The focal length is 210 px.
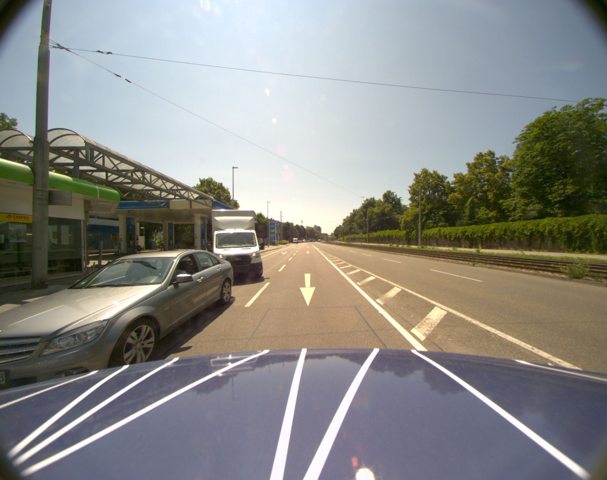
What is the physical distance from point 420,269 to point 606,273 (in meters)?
7.82

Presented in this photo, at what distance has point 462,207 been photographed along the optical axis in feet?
120

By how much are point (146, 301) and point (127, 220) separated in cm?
2988

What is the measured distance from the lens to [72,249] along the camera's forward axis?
41.9 feet

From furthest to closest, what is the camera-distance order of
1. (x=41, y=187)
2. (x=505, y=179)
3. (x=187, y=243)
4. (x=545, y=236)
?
(x=187, y=243)
(x=505, y=179)
(x=545, y=236)
(x=41, y=187)

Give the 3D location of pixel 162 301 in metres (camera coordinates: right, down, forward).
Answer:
(-2.16, 0.90, 3.24)

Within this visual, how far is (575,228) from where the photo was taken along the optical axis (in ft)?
54.9

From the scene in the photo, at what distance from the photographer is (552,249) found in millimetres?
18592

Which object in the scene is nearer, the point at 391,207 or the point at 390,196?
the point at 391,207

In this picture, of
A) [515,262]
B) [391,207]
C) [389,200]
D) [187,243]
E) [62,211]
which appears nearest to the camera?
[62,211]

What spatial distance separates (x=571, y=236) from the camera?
17.0 metres

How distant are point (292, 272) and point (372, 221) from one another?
63736 millimetres

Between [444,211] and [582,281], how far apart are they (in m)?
34.4

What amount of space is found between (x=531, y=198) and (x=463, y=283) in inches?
950

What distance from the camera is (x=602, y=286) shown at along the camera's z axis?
677cm

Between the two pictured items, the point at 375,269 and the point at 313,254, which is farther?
the point at 313,254

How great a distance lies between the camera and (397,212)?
73.4 m

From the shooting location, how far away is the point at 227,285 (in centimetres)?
551

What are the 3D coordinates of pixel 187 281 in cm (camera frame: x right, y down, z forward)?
(-231, 76, 422)

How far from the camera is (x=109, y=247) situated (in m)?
29.2

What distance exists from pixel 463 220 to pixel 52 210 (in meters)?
39.9

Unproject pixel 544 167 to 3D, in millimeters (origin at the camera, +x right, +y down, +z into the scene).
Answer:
(23124, -7181, 20529)

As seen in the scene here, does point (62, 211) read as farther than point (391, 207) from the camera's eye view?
No
